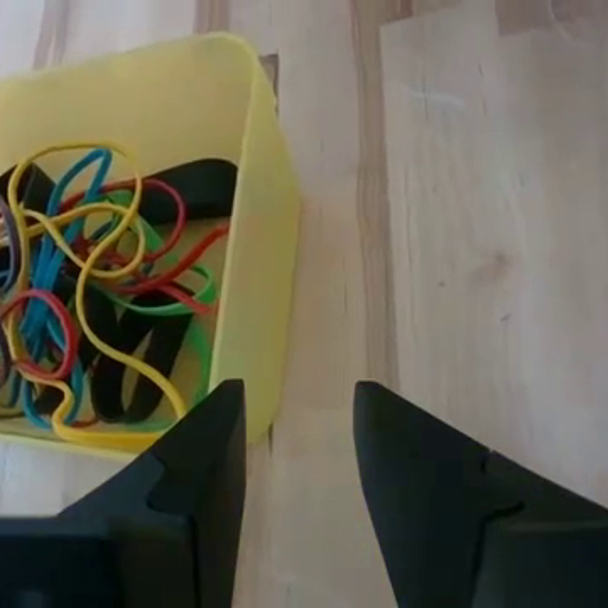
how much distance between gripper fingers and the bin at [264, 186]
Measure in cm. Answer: 7.9
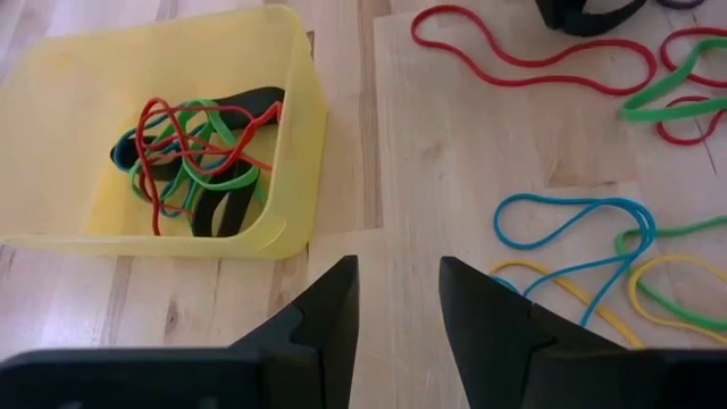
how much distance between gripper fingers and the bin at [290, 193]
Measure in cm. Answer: 8.0
